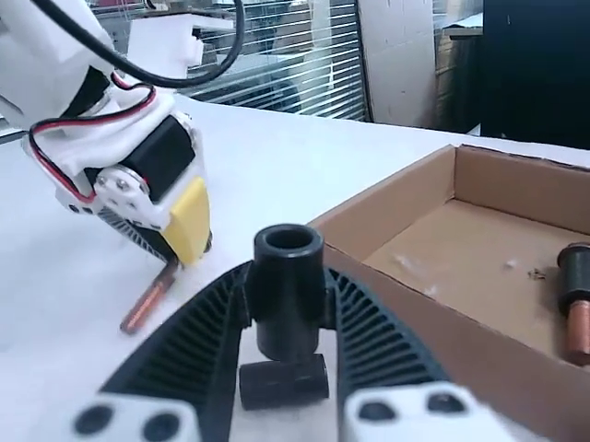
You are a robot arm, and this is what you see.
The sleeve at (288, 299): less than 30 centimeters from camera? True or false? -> True.
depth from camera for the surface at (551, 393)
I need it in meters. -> 0.137 meters.
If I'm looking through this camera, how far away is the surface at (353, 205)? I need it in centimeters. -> 22.2 centimeters.
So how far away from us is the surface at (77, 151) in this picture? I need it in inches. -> 6.9 inches.
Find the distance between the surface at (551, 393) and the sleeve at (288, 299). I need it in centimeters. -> 9.6 centimeters.
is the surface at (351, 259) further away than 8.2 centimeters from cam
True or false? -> True.
